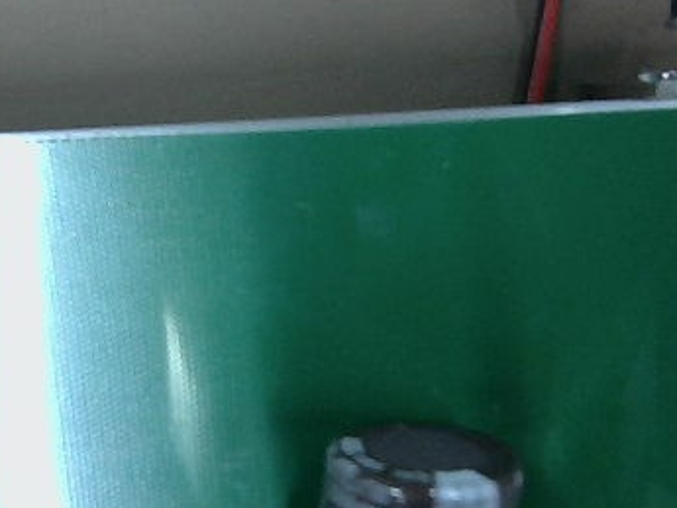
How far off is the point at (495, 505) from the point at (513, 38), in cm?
11.7 cm
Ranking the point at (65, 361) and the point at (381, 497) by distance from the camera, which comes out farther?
the point at (65, 361)
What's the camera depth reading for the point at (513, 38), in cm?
21.0 cm
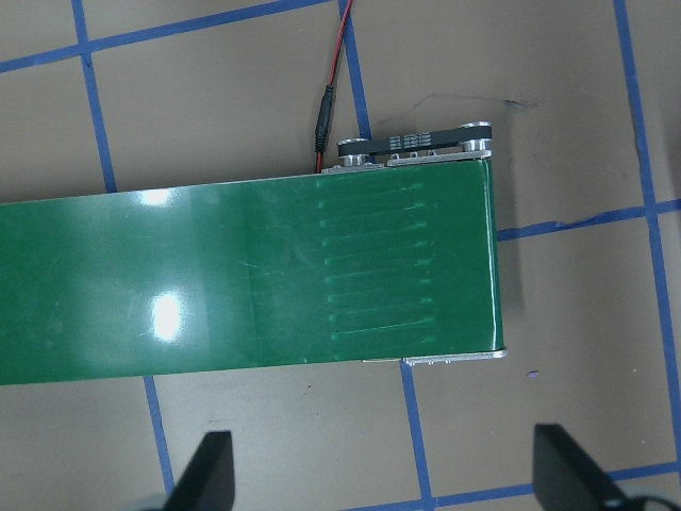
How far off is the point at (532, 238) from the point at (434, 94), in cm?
15.9 cm
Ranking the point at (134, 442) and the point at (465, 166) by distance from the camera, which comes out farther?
the point at (134, 442)
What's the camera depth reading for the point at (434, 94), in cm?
44.5 cm
